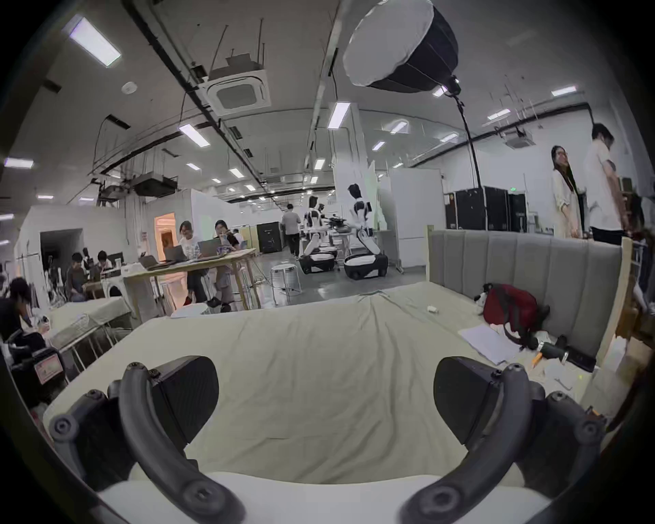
From the lens, the spot at pixel column 390, row 217 is about 3.34m away.
Of the spot at pixel column 458, row 184 and the spot at pixel column 228, row 244, the camera is farther from the spot at pixel column 458, row 184.
In the real scene, the spot at pixel column 228, row 244 and the spot at pixel column 390, row 217 are separated by 2.69m, point to point.
